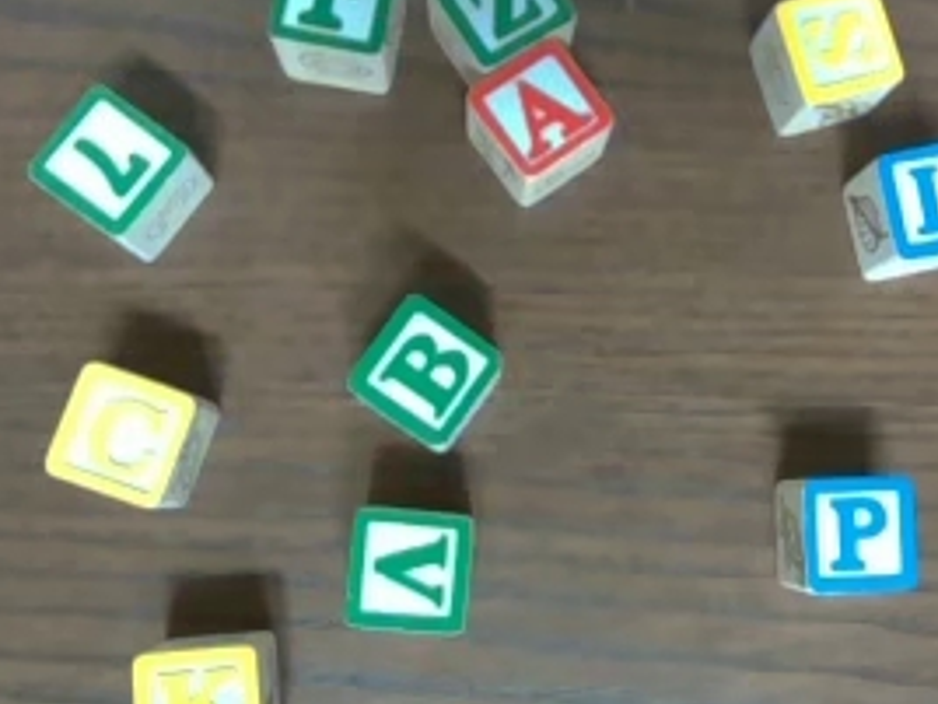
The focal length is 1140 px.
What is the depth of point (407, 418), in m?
0.291
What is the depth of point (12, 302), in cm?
31.1
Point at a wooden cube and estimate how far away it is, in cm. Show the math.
Location: (827, 54)
Edge pixels: (757, 77), (891, 37)
Span in the image = sqrt((891 - 757)**2 + (77 - 37)**2) = 140 px
Real span ~ 3.9 cm
Distance = focal length * real span / span in the image = 1140 * 3.9 / 140 = 31.8 cm
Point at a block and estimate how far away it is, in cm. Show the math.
Location: (117, 169)
Edge pixels: (89, 219), (158, 127)
Span in the image = sqrt((158 - 89)**2 + (219 - 127)**2) = 115 px
Real span ~ 2.9 cm
Distance = focal length * real span / span in the image = 1140 * 2.9 / 115 = 28.7 cm
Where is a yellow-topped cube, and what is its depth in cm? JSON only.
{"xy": [204, 684], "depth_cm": 28.1}
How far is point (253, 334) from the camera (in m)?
0.318
